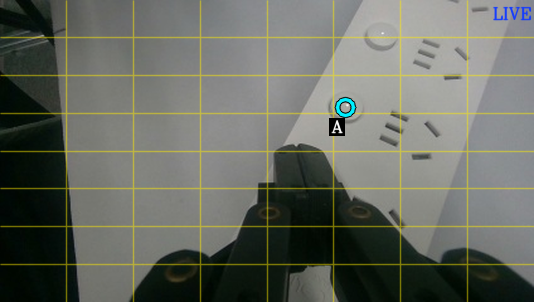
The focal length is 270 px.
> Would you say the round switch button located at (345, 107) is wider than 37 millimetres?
no
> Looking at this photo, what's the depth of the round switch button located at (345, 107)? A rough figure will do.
Approximately 121 millimetres.
